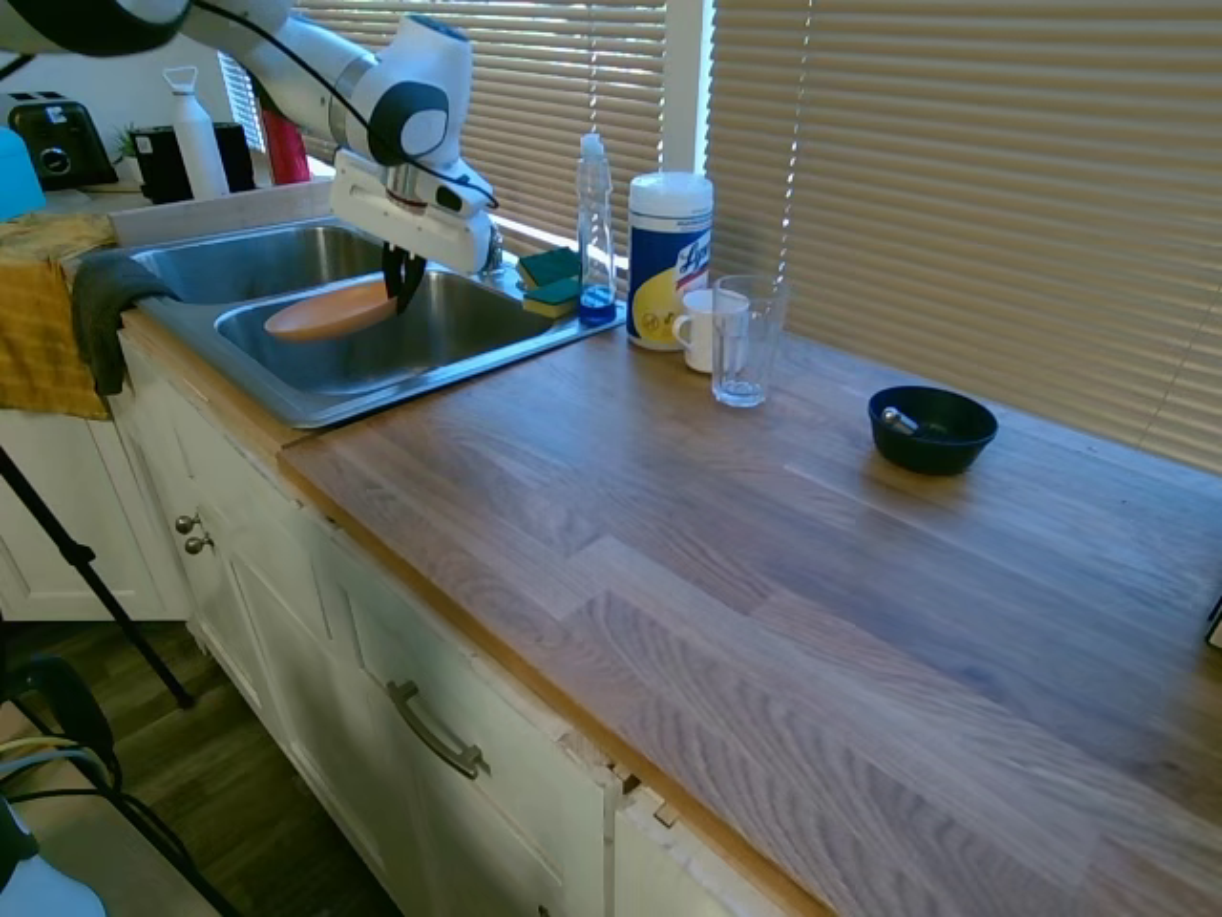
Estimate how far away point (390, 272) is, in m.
0.950
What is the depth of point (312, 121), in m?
0.739
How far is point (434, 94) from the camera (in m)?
0.742
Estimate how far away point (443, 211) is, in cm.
86.1
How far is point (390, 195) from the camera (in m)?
0.871
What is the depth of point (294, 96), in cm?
72.7
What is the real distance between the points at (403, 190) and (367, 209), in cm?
8.2
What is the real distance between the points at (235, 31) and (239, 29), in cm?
0.3
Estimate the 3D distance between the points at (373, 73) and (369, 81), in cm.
0.9
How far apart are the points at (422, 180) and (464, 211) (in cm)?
5.5
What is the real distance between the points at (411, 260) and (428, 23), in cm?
27.0
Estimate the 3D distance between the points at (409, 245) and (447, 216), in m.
0.076
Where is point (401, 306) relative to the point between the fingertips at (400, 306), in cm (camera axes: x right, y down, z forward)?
0.7, 0.3, -1.5
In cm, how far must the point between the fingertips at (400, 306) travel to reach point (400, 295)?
2.7
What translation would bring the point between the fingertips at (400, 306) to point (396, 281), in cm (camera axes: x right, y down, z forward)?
0.5, -2.5, -3.4
